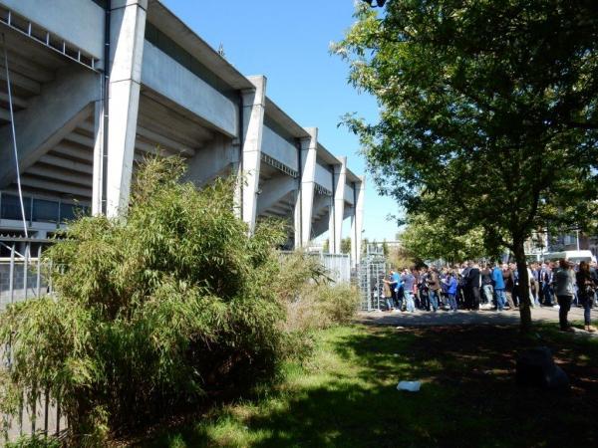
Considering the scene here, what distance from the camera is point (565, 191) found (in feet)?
30.4

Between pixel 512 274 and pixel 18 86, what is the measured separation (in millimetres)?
17261

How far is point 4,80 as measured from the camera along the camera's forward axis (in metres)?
12.0

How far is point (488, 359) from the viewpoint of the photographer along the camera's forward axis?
8.20 meters

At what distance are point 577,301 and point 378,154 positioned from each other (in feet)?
40.8

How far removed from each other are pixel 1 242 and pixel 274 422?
3.64m

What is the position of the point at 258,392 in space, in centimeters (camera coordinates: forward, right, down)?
(616, -53, 220)

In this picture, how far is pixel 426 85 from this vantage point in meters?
8.17

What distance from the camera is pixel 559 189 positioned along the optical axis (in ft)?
30.8

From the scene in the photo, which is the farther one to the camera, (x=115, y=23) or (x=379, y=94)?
(x=115, y=23)

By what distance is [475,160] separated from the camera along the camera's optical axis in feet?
30.3

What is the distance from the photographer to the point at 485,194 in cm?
999

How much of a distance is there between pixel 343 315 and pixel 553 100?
8054 millimetres

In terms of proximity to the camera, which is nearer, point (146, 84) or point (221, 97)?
point (146, 84)

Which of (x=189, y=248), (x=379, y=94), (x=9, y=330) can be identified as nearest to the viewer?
(x=9, y=330)

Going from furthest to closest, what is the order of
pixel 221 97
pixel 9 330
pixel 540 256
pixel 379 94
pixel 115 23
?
pixel 540 256
pixel 221 97
pixel 115 23
pixel 379 94
pixel 9 330

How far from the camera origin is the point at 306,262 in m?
11.0

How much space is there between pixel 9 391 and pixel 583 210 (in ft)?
33.9

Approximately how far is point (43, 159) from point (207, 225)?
40.9ft

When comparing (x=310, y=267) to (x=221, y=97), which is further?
(x=221, y=97)

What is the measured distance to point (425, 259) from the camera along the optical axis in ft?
123

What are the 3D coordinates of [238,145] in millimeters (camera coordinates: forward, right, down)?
(19531, -2496, -3239)

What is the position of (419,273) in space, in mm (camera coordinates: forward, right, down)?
(19453, 4952, 2034)
